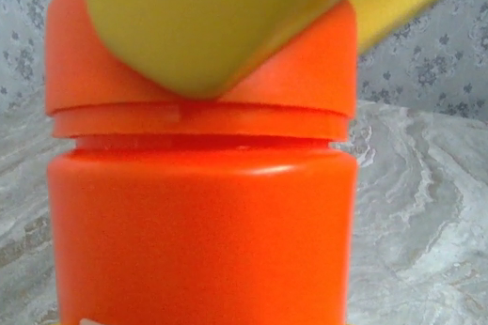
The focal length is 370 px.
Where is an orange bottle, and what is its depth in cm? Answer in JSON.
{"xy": [202, 212], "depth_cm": 4.3}
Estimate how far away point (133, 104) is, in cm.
4.4
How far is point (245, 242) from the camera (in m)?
0.044
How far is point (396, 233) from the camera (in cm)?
37.1
